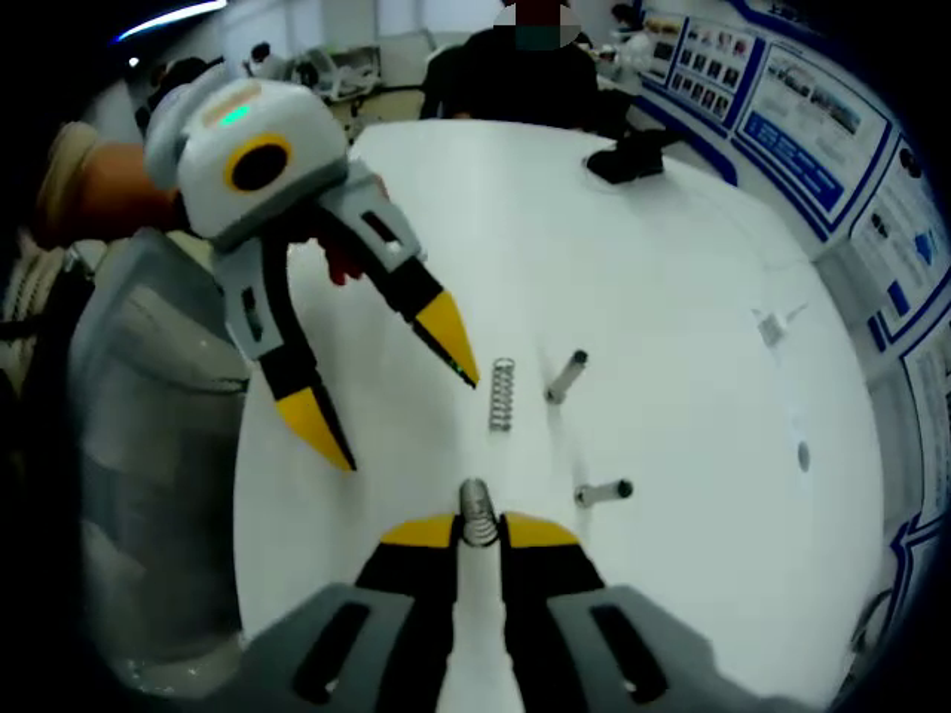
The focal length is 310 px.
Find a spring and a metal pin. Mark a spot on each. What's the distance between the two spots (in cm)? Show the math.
Spring: pixel (502, 370), depth ≈ 23.1 cm
Metal pin: pixel (556, 392), depth ≈ 21.8 cm
Gap across the image ≈ 4.1 cm
Depth gap = 23.1 − 21.8 = 1.3 cm
Total distance = √(gap across the image² + depth gap²) = √(4.1² + 1.3²) = 4.3 cm
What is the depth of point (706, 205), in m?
0.43
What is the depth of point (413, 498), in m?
0.19
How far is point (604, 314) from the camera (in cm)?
27.1
